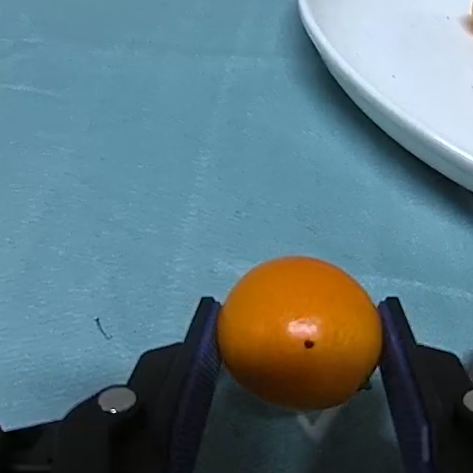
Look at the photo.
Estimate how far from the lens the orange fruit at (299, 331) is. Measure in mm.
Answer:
Maybe 97 millimeters.
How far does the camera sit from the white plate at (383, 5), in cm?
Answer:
It's about 27.7 centimeters away.
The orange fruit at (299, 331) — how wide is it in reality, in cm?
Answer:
Best guess: 3.6 centimeters.
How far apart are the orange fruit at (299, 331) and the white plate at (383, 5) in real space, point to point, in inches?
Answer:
About 9.1 inches, straight-line.
